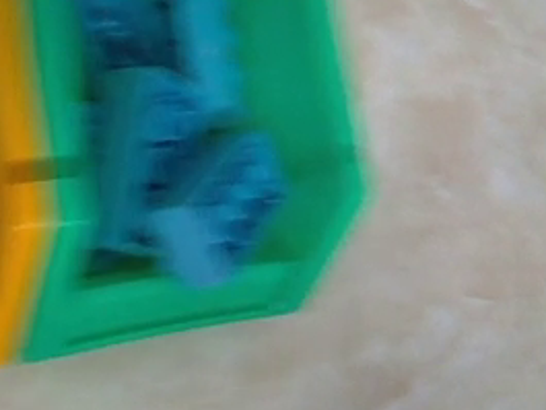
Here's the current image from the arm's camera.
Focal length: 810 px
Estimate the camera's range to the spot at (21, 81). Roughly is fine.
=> 9 inches
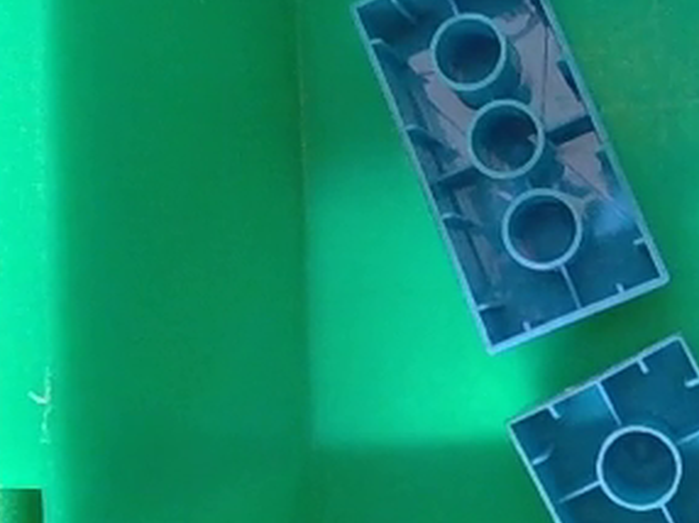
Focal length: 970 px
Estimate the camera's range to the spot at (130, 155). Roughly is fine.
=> 5 inches
